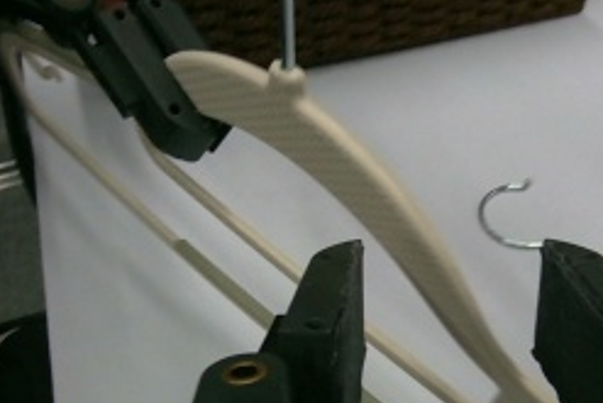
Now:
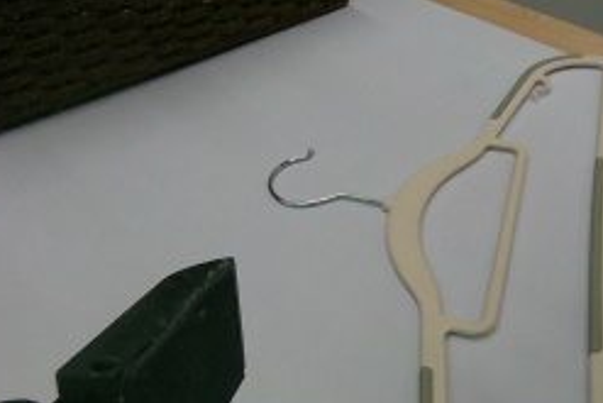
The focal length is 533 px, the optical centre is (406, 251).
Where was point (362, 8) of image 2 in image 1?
[595, 19]
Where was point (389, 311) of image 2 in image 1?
hidden
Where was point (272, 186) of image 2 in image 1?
[483, 213]
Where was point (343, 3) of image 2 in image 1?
[576, 10]
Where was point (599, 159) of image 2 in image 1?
out of view
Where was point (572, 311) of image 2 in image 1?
out of view
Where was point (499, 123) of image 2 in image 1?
out of view
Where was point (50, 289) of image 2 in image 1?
[254, 270]
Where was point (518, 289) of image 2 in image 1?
out of view
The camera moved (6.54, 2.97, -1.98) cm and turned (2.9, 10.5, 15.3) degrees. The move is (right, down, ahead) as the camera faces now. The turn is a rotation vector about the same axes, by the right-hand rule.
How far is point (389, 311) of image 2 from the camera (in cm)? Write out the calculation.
In image 1: hidden, so can't triangulate
Estimated depth ~ 26.0 cm
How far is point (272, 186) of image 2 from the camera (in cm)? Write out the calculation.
In image 1: (483, 213)
Lens distortion: small
With the camera's turn undone = (483, 213) rotated by (-2.9, -10.5, -15.3) degrees = (377, 234)
Disparity in x = 377 - 272 = 105 px
Pixels from centre = 377 - 406 = -29 px
Depth = (focal length * move right - pixels from centre * move ahead) / disparity = (533 * 6.54 - (-29) * (-1.98)) / 105 = (3485.82 - 57.42) / 105 = 3428.4 / 105 = 32.7 cm
